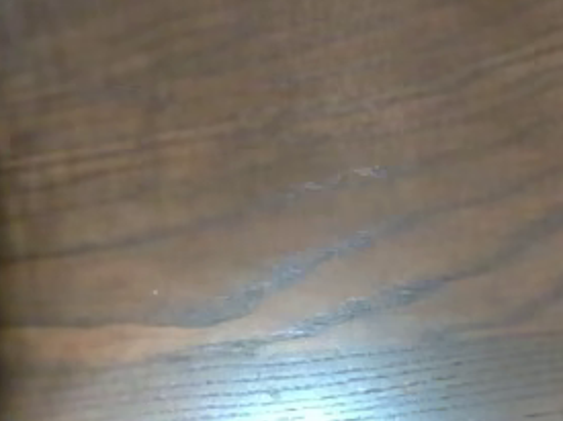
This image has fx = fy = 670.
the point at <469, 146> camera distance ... 9.0 in
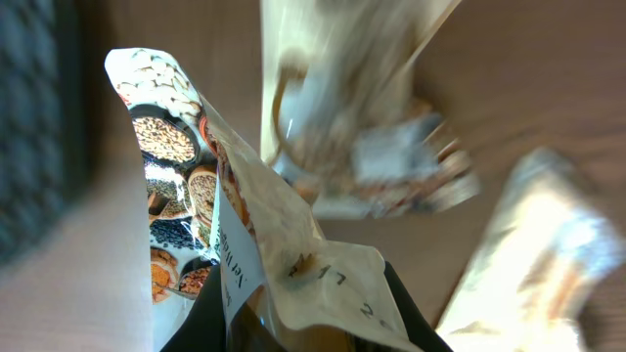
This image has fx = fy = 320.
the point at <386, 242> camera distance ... 10.6 in
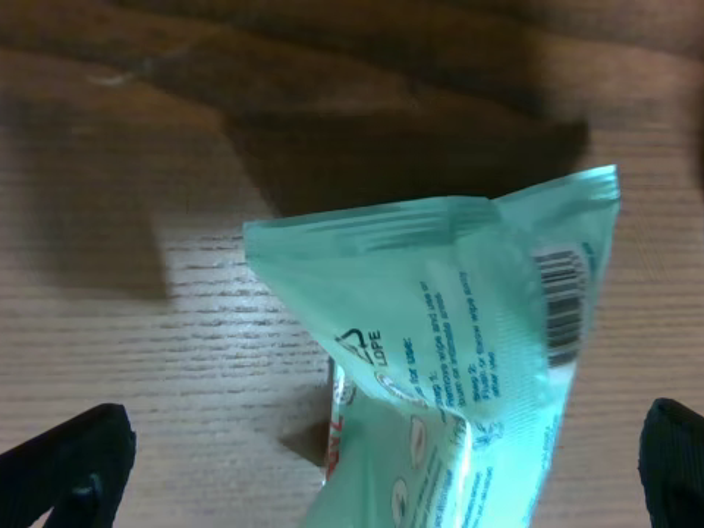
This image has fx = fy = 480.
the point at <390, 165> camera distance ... 4.6 in
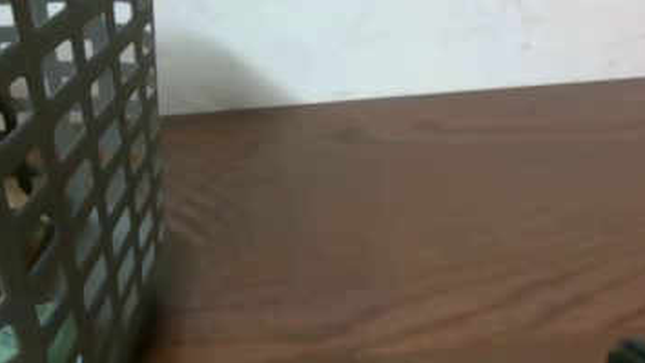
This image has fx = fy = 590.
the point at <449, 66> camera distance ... 24.6 in
